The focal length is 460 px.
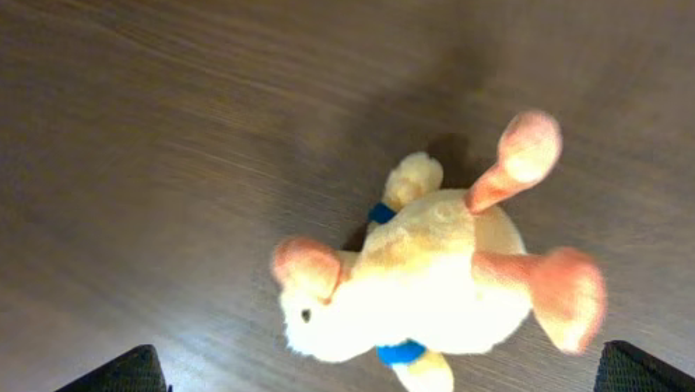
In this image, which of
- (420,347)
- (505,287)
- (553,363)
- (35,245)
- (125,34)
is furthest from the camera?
(35,245)

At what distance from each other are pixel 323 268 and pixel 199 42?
155 millimetres

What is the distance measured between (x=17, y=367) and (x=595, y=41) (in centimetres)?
40.7

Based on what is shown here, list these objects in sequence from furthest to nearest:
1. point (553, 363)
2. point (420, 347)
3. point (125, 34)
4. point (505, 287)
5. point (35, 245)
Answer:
point (35, 245)
point (125, 34)
point (553, 363)
point (420, 347)
point (505, 287)

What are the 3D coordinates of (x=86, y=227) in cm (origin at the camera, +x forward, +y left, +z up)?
(29.9, 16.4, -2.0)

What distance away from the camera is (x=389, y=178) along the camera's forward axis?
0.216m

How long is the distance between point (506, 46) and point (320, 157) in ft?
0.362

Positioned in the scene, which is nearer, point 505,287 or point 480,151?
point 505,287

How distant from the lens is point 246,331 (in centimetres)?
26.9

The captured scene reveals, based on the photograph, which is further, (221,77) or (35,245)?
(35,245)

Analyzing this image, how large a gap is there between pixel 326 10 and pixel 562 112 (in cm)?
13.2

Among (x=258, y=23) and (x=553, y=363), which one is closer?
(x=553, y=363)

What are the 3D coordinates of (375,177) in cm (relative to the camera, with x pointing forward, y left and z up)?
(24.1, -1.5, 1.0)

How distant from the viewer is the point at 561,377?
0.217 m

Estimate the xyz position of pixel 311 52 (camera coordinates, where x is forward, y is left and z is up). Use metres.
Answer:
(0.247, 0.019, 0.077)

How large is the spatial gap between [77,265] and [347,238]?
0.183 meters

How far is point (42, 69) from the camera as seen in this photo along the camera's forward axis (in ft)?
0.991

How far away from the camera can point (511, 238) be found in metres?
0.180

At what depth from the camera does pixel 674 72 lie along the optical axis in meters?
0.195

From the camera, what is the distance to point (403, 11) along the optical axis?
0.759ft

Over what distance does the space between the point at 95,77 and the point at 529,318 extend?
0.287m

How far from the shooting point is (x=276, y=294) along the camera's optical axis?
0.861 feet

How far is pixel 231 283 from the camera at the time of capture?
0.271m
